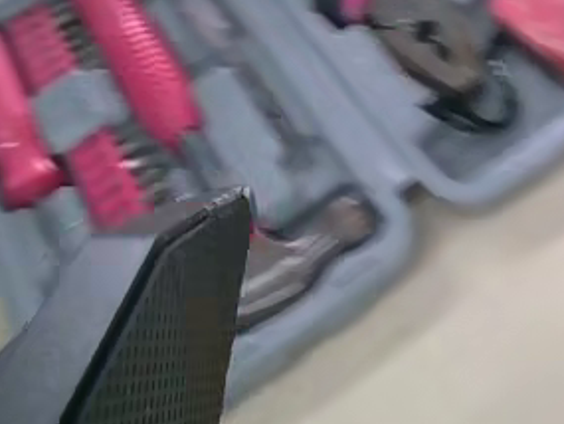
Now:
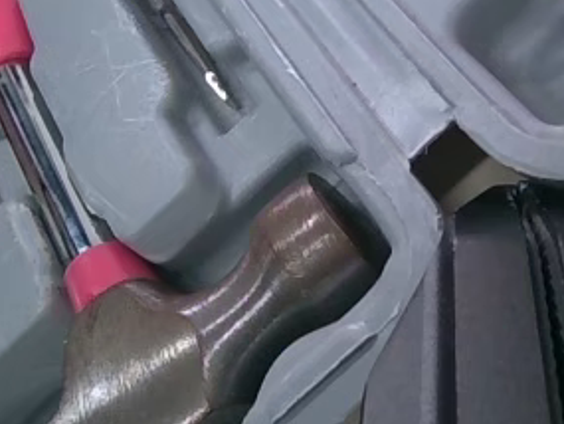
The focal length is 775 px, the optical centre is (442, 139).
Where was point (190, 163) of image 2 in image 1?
[291, 186]
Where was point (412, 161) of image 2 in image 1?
[398, 192]
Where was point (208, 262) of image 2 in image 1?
[298, 226]
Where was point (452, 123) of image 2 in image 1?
[416, 179]
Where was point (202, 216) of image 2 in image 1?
[297, 209]
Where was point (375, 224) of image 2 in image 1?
[381, 214]
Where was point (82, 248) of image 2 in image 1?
hidden
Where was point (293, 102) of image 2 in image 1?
[346, 162]
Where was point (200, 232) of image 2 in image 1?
[293, 216]
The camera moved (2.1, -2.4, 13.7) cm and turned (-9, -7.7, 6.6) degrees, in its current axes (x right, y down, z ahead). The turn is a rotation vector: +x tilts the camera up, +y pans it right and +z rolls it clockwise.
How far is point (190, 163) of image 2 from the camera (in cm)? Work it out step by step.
In image 1: (291, 186)
Lens distortion: small
Corrected for the turn = (291, 186) rotated by (9, 7.7, -6.6) degrees = (396, 75)
Parallax in x = 396 − 190 = 206 px
Pixels from centre = 396 − 442 = -46 px
Depth = (focal length × move right − pixels from centre × move ahead) / parallax = (775 × 2.1 − (-46) × 13.7) / 206 = (1627.5 − (-630.2)) / 206 = 2257.7 / 206 = 11.0 cm
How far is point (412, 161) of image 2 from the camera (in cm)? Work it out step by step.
In image 1: (398, 192)
Lens distortion: small
Corrected for the turn = (398, 192) rotated by (9, 7.7, -6.6) degrees = (502, 69)
Parallax in y = 69 − 161 = -92 px
Pixels from centre = 69 − 139 = -70 px
Depth = (focal length × move down − pixels from centre × move ahead) / parallax = (775 × (-2.4) − (-70) × 13.7) / (-92) = (-1860 − (-959)) / (-92) = -901 / (-92) = 9.8 cm
